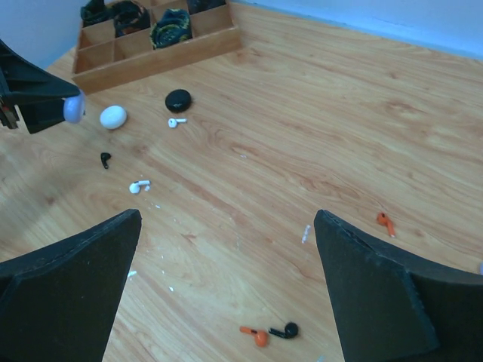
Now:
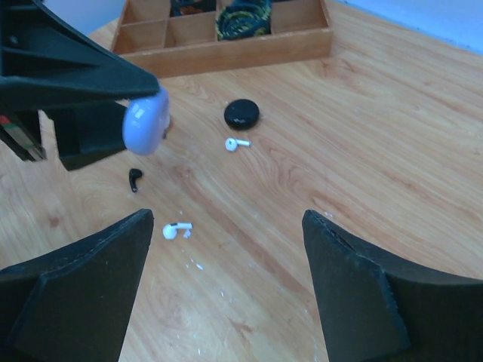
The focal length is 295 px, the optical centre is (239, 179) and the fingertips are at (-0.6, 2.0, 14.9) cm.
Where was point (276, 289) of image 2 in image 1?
[210, 209]
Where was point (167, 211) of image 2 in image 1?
[132, 176]
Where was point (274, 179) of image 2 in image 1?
[205, 141]
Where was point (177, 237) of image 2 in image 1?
[140, 191]
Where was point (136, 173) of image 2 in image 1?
[105, 156]
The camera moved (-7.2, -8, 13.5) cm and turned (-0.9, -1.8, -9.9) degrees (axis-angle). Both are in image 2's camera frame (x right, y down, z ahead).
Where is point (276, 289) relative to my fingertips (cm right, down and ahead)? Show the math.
In image 1: (210, 209)
Lens distortion: small
Without the rotation = (210, 209) rotated by (0.9, 1.8, 9.9) degrees = (215, 200)
Shift in y = 200 - 289 = -89 px
Pixels from centre = 200 - 179 = 21 px
Depth = (focal length × move down - pixels from centre × move ahead) / shift = (295 × (-8) - 21 × 13.5) / (-89) = (-2360 - 283.5) / (-89) = -2643.5 / (-89) = 29.7 cm
Right of the camera = (x - centre x) × depth / focal length = (276 - 239) × 29.7 / 295 = 3.7 cm
Down from the camera = (y - centre y) × depth / focal length = (289 - 179) × 29.7 / 295 = 11.1 cm
From the fingertips = (right, down, depth) - fingertips = (3.7, 11.1, 29.7) - (-0.6, 2.0, 14.9) = (4.3, 9.1, 14.8) cm
Between the fingers? no
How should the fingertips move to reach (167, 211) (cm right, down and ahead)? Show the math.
In image 1: (132, 176)
Lens distortion: small
Without the rotation = (132, 176) rotated by (0.9, 1.8, 9.9) degrees = (145, 154)
Shift in y = 154 - 211 = -57 px
Pixels from centre = 154 - 179 = -25 px
Depth = (focal length × move down - pixels from centre × move ahead) / shift = (295 × (-8) - (-25) × 13.5) / (-57) = (-2360 - (-337.5)) / (-57) = -2022.5 / (-57) = 35.5 cm
Right of the camera = (x - centre x) × depth / focal length = (167 - 239) × 35.5 / 295 = -8.7 cm
Down from the camera = (y - centre y) × depth / focal length = (211 - 179) × 35.5 / 295 = 3.9 cm
From the fingertips = (right, down, depth) - fingertips = (-8.7, 3.9, 35.5) - (-0.6, 2.0, 14.9) = (-8.1, 1.9, 20.6) cm
Between the fingers? no
